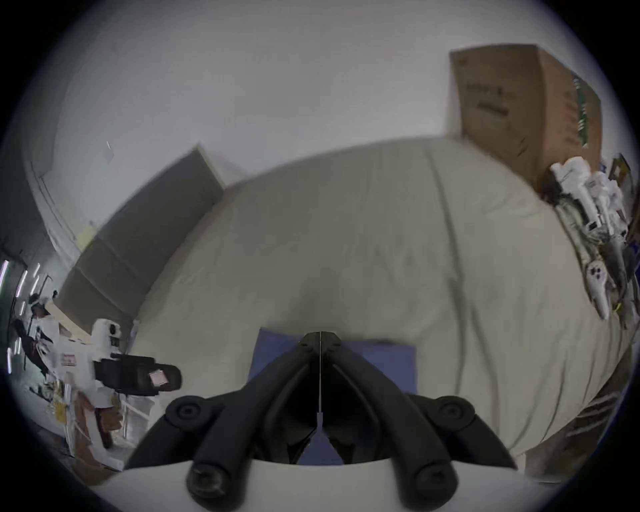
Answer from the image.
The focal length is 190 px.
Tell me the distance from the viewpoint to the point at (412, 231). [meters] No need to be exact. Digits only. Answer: 0.36
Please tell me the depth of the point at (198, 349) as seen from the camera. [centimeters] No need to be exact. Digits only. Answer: 32
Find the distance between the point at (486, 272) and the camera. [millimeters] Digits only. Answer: 239
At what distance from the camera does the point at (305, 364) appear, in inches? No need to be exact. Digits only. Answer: 3
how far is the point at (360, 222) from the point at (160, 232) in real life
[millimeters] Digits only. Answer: 864
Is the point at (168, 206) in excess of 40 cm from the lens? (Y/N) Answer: Y
